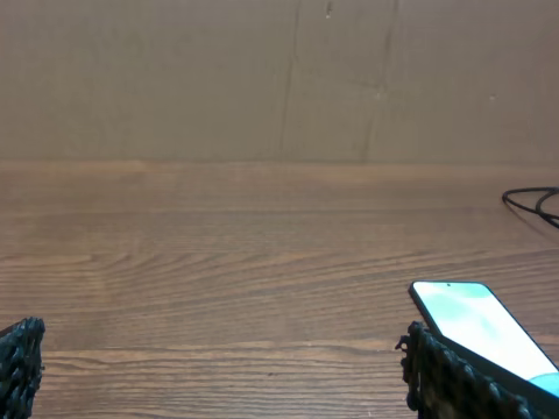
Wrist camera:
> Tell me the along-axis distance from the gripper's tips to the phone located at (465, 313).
18.6 cm.
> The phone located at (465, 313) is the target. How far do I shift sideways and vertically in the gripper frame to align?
Right 20.8 cm / down 15.4 cm.
